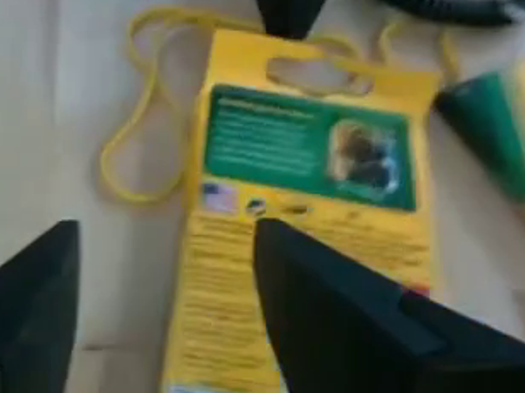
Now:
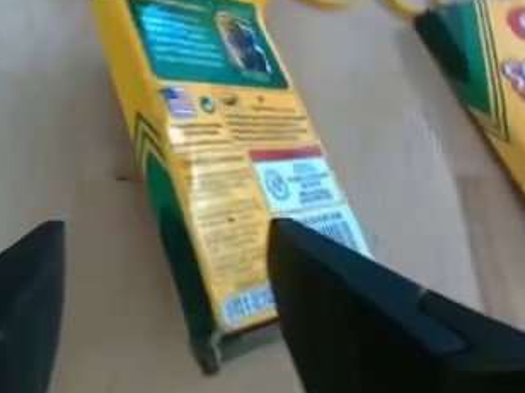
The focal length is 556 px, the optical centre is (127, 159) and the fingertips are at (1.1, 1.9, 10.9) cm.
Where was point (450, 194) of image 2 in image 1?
[510, 315]
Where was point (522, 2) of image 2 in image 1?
out of view
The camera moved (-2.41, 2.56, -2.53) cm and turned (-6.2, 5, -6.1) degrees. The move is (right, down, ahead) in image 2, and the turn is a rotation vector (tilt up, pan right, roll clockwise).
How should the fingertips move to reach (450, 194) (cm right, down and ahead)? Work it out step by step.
Match in image 1: (510, 315)
Lens distortion: small
Corrected for the turn = (510, 315) rotated by (6.2, -5, 6.1) degrees = (420, 280)
Parallax in y = 280 - 194 = 86 px
Pixels from centre = 280 - 159 = 121 px
Depth = (focal length × move down - pixels from centre × move ahead) / parallax = (556 × 2.56 - 121 × (-2.53)) / 86 = (1423.36 - (-306.13)) / 86 = 1729.49 / 86 = 20.1 cm
Right of the camera = (x - centre x) × depth / focal length = (450 - 127) × 20.1 / 556 = 11.7 cm
Down from the camera = (y - centre y) × depth / focal length = (194 - 159) × 20.1 / 556 = 1.3 cm
Offset = (right, down, depth) - fingertips = (11.7, 1.3, 20.1) - (1.1, 1.9, 10.9) = (10.6, -0.6, 9.2) cm
Between the fingers? no
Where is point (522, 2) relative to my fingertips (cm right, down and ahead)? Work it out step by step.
Match in image 1: out of view, so can't triangulate
Depth ≈ 21.7 cm
Right of the camera ≈ 15.6 cm
Down from the camera ≈ -6.2 cm
Offset = (right, down, depth) - fingertips = (15.6, -6.2, 21.7) - (1.1, 1.9, 10.9) = (14.5, -8.1, 10.8) cm
Between the fingers? no
